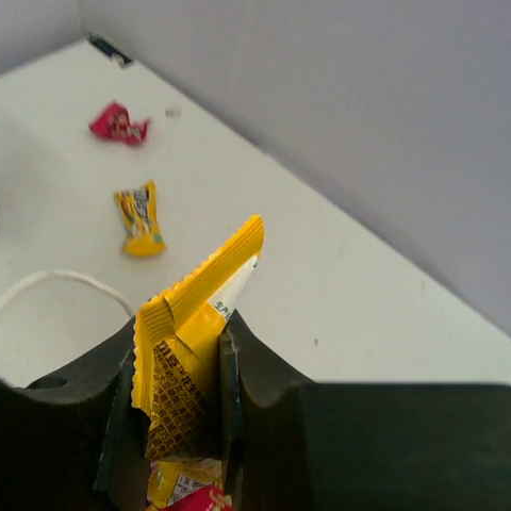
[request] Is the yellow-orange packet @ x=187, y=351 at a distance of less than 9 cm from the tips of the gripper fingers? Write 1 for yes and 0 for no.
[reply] 1
